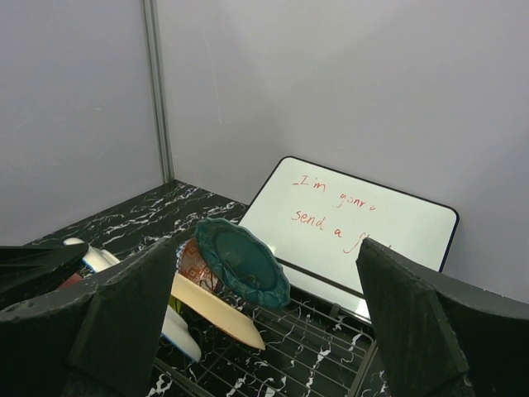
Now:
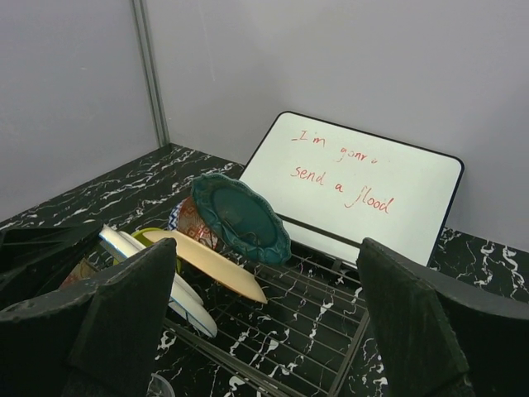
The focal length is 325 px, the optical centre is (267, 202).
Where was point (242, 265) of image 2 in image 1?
[241, 308]
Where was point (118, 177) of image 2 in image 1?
[122, 212]
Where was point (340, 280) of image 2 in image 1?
[337, 326]
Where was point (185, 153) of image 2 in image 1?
[188, 190]
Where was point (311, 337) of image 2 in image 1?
[307, 385]
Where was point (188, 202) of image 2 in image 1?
[190, 243]
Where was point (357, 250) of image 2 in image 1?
[355, 296]
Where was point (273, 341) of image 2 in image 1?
[269, 388]
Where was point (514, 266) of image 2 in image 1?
hidden
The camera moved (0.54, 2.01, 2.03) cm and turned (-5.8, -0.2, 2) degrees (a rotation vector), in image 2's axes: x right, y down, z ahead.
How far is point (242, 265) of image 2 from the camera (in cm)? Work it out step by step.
Same point in image 1: (241, 308)
Lens distortion: small
Corrected for the turn = (241, 308) rotated by (5.8, 0.2, -2) degrees = (246, 273)
Disparity in y = 273 - 265 = 8 px, too small to triangulate
Depth ≈ 61.9 cm
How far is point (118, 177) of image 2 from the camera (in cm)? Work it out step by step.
Same point in image 1: (122, 212)
Lens distortion: small
Corrected for the turn = (122, 212) rotated by (5.8, 0.2, -2) degrees = (123, 184)
Disparity in y = 184 - 177 = 7 px, too small to triangulate
Depth ≈ 89.6 cm
